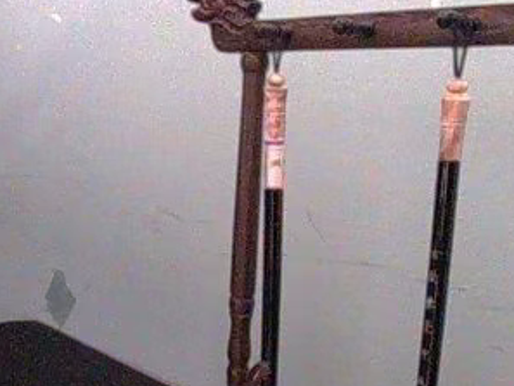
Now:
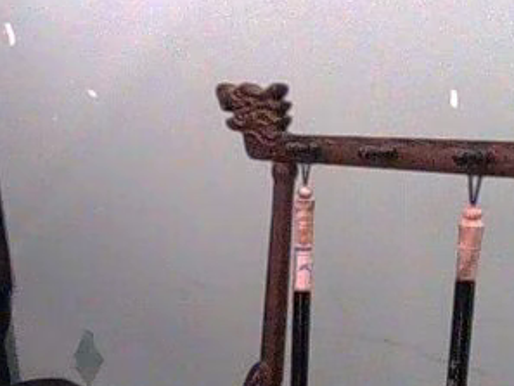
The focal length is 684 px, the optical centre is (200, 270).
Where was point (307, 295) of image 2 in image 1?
[279, 193]
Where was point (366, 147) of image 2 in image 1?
[340, 21]
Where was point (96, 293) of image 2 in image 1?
[66, 230]
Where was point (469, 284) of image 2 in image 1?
[454, 165]
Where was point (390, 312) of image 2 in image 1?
[368, 233]
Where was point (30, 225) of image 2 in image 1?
out of view
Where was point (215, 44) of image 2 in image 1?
out of view
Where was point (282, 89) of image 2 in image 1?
out of view
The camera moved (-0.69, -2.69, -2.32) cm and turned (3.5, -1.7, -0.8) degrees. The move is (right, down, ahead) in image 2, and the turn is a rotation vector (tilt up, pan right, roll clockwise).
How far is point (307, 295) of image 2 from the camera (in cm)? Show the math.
Match in image 1: (279, 193)
Lens distortion: small
Corrected for the turn = (279, 193) rotated by (-3.5, 1.7, 0.8) degrees = (300, 236)
Shift in y = 236 - 295 = -59 px
Pixels from centre = 236 - 270 = -34 px
Depth = (focal length * move down - pixels from centre * move ahead) / shift = (684 * (-2.69) - (-34) * (-2.32)) / (-59) = (-1839.96 - 78.88) / (-59) = -1918.84 / (-59) = 32.5 cm
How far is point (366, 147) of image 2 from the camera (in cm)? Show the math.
Match in image 1: (340, 21)
Lens distortion: small
Corrected for the turn = (340, 21) rotated by (-3.5, 1.7, 0.8) degrees = (361, 68)
Shift in y = 68 - 147 = -79 px
Pixels from centre = 68 - 270 = -202 px
Depth = (focal length * move down - pixels from centre * move ahead) / shift = (684 * (-2.69) - (-202) * (-2.32)) / (-79) = (-1839.96 - 468.64) / (-79) = -2308.6 / (-79) = 29.2 cm
